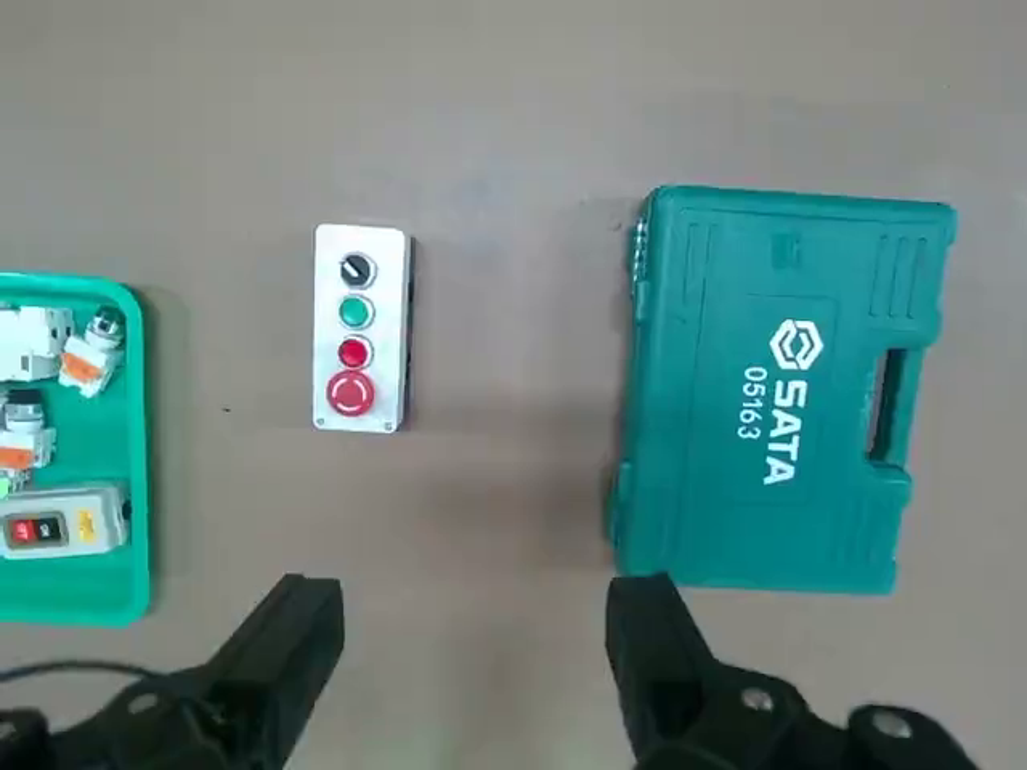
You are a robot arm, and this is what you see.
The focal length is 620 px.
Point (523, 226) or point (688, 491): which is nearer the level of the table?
point (523, 226)
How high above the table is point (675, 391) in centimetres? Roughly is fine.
7
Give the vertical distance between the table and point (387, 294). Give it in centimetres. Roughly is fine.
7
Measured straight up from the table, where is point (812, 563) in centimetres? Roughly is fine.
7
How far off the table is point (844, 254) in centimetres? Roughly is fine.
7
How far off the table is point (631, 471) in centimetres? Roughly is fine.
7
